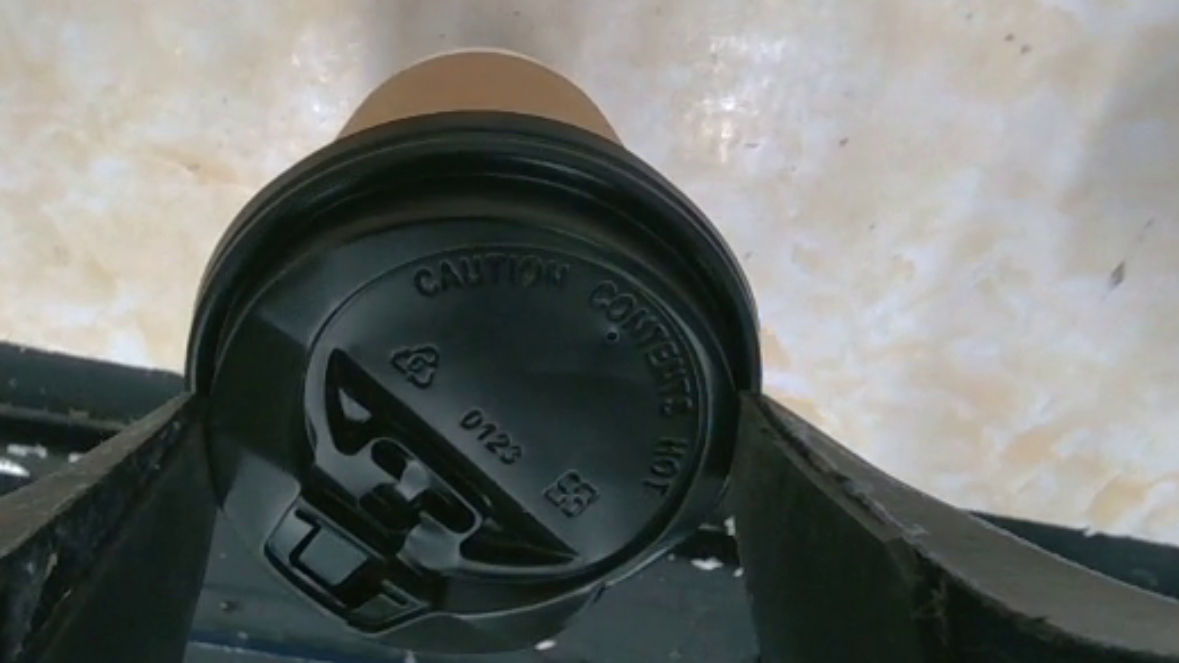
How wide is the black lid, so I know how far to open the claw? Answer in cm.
8.0
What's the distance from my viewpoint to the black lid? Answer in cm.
13.4
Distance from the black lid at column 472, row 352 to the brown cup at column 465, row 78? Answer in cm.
6.6
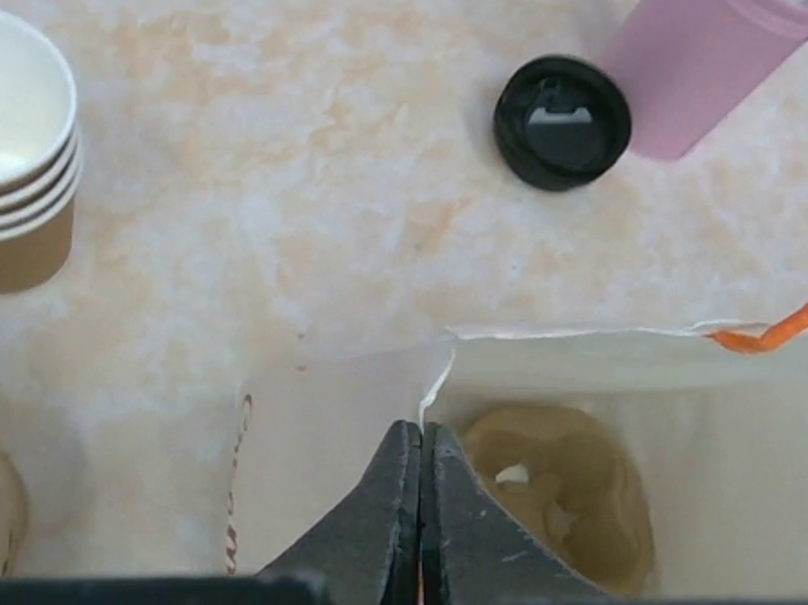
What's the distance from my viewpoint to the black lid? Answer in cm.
54.4
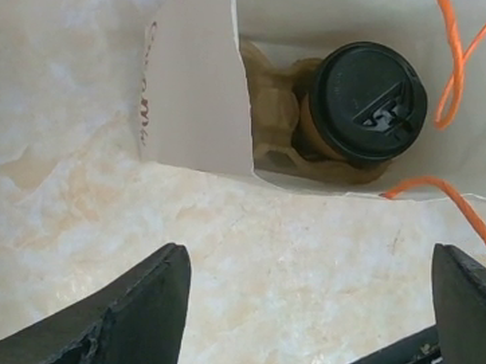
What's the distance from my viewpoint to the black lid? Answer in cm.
41.2
